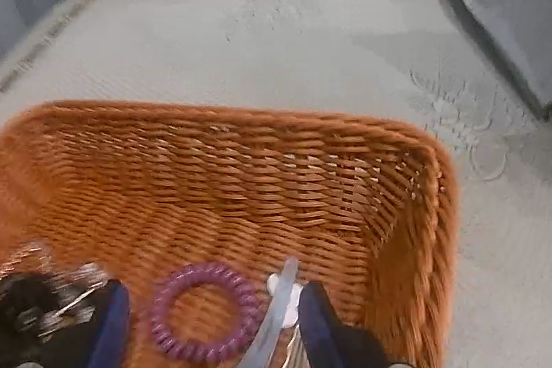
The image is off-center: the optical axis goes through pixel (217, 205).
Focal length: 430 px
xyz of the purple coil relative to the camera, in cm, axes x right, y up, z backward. (-0.3, -4.0, -20.6)
